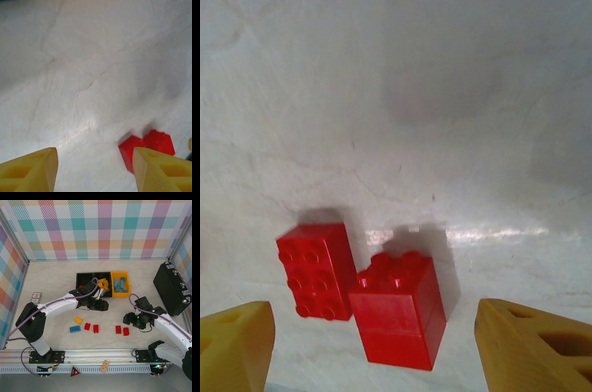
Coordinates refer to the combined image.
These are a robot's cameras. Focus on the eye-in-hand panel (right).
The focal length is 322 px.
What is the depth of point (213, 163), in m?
0.194
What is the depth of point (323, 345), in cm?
20.8
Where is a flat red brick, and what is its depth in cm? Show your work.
Pixel: (315, 270)
Opposite edges: (307, 224), (331, 319)
Apparent size = sqrt((331 - 307)^2 + (319 - 224)^2) = 98 px
Actual size ≈ 5.1 cm
Distance = focal length * actual size / apparent size = 322 * 5.1 / 98 = 16.8 cm
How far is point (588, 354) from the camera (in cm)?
6.8
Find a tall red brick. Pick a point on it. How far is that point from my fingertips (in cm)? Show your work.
Where the fingertips would meet: at (373, 318), depth ≈ 9.3 cm
Tall red brick: at (401, 319), depth ≈ 13.3 cm
Forward = object depth - fingertip depth = 13.3 - 9.3 = 4.0 cm
Right of the fingertips ≈ 1.2 cm
Down from the fingertips ≈ 1.6 cm
Total distance = sqrt(forward^2 + right^2 + down^2) = sqrt(4.0^2 + 1.2^2 + 1.6^2) = 4.5 cm
